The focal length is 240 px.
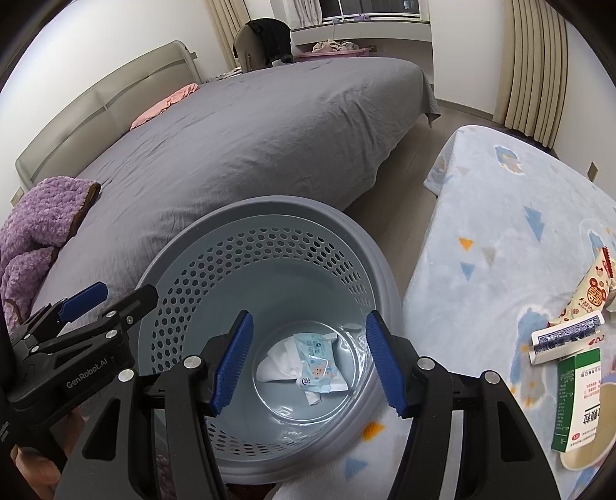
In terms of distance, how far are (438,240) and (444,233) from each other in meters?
0.013

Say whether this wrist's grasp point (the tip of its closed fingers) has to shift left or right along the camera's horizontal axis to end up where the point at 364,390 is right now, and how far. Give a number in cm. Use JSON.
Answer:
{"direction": "right", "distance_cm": 3.0}

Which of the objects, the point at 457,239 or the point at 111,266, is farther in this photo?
the point at 111,266

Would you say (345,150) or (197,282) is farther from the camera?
(345,150)

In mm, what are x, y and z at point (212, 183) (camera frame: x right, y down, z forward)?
(-143, -117, 317)

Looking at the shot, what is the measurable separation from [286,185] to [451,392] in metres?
0.397

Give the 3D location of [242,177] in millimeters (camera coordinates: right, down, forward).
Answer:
(-103, -131, 340)

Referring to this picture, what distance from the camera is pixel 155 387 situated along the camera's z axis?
0.208 ft

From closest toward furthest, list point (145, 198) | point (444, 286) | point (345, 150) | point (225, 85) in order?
point (444, 286), point (145, 198), point (345, 150), point (225, 85)

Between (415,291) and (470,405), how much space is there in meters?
0.120

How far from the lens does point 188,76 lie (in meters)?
1.484

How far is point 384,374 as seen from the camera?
3.29 inches

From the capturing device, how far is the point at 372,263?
0.549 feet

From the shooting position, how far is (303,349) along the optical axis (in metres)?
0.365

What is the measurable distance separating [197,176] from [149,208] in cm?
9.0

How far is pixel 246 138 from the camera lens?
0.361m

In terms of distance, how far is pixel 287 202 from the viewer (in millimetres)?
230

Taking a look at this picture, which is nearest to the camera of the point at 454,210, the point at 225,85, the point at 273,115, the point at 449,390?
the point at 449,390

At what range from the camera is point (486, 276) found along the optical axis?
0.162 metres

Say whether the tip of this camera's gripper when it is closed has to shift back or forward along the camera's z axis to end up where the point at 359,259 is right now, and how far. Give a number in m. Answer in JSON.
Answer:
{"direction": "forward", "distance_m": 0.061}

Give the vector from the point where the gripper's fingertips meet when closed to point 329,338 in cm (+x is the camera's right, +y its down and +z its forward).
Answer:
(3.2, 8.8, 24.5)

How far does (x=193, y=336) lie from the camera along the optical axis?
28.1 cm

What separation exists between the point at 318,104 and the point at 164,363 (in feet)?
1.733

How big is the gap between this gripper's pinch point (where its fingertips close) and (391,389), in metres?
0.063

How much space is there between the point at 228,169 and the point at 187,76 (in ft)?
7.310

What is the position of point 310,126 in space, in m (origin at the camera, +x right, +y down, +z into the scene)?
(0.003, -0.262, 0.403)
